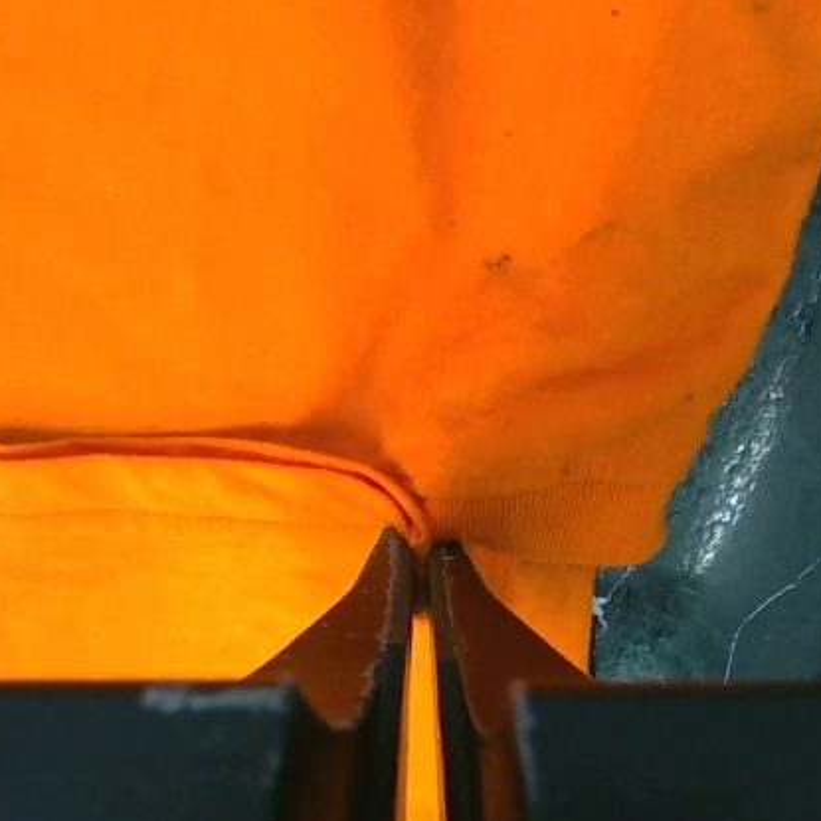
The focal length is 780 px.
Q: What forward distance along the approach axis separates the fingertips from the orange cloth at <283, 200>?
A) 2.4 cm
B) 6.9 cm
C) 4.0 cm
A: C
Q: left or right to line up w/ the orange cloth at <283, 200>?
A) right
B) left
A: B
